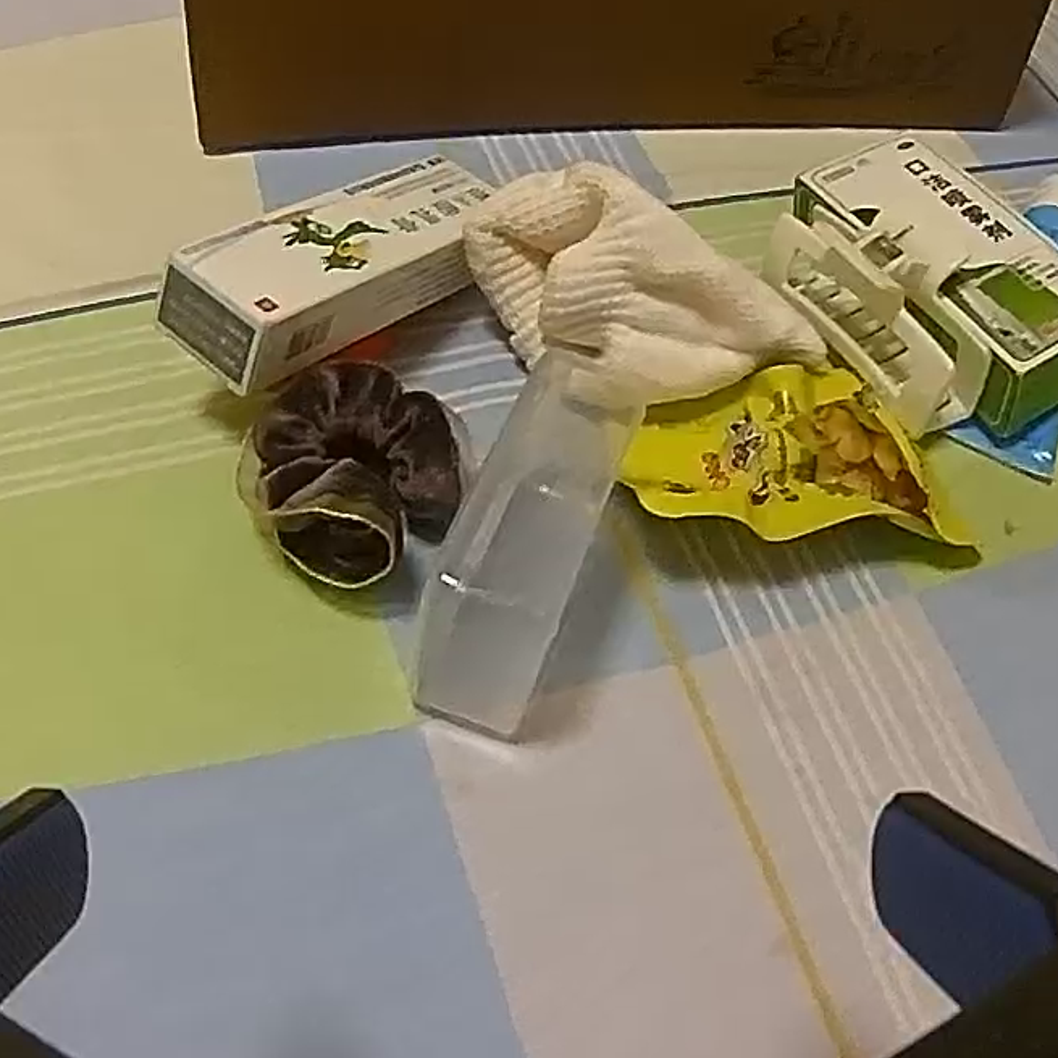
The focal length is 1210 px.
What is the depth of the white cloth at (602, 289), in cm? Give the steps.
Real size ≈ 8.9 cm
Opposite edges: (488, 200), (724, 385)
Size in the image = sqrt((724 - 488)^2 + (385 - 200)^2) = 300 px
Distance = focal length * real size / size in the image = 1210 * 8.9 / 300 = 35.9 cm
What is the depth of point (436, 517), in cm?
32.3
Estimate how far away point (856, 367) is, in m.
0.371
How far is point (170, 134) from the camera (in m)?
0.439
